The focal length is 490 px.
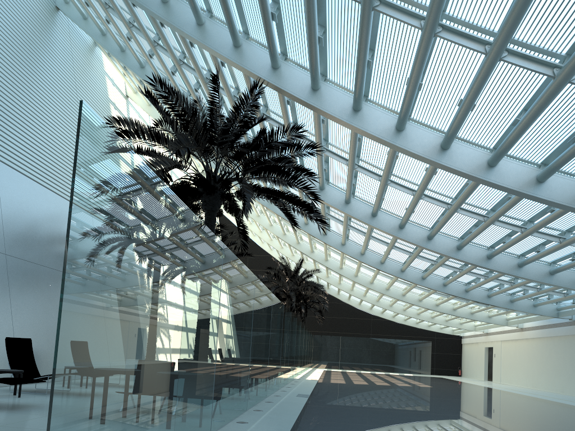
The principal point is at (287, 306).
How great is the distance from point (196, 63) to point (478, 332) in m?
28.4

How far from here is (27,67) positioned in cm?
1486

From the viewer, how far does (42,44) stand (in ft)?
52.8

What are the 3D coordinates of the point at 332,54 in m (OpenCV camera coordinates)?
(0.83, -4.71, 9.13)

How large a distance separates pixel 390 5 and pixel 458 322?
93.2ft

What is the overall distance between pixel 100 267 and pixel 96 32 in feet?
58.1

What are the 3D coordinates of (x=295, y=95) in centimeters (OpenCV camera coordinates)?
(15, -430, 999)

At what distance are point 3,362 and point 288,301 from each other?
1899 centimetres

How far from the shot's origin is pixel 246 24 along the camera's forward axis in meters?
9.94

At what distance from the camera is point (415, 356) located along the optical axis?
38.1 m

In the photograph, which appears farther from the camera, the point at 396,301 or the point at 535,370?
the point at 396,301

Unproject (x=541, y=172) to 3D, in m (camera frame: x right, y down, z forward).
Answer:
(4.77, -2.54, 9.22)

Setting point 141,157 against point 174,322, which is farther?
point 141,157

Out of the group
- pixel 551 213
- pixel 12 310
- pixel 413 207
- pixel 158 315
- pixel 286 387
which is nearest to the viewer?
pixel 158 315

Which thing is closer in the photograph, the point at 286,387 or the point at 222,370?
the point at 222,370

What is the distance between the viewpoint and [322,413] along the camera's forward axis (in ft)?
33.0

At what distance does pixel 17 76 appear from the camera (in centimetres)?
1423

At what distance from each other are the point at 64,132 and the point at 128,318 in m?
15.4

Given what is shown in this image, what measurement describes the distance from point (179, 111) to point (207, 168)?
131 centimetres

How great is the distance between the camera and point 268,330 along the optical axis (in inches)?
471

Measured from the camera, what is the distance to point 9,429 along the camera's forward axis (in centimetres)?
625

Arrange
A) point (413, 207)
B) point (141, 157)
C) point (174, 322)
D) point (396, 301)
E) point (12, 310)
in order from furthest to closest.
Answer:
1. point (396, 301)
2. point (141, 157)
3. point (413, 207)
4. point (12, 310)
5. point (174, 322)

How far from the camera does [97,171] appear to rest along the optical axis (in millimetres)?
3217
